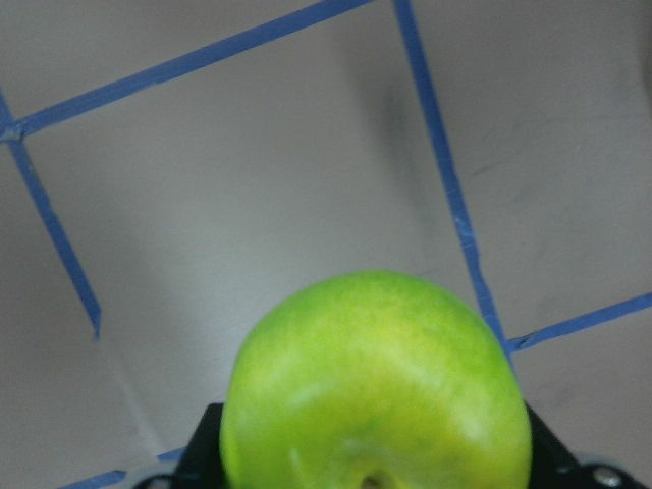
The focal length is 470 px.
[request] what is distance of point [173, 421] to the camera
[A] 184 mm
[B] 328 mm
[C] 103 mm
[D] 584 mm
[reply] [B]
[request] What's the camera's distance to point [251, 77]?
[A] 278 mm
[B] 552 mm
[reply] [A]
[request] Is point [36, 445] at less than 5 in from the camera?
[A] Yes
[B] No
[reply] [B]
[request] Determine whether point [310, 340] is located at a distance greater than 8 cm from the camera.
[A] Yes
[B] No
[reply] [A]
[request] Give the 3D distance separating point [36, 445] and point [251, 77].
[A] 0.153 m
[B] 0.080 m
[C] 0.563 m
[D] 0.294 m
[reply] [D]
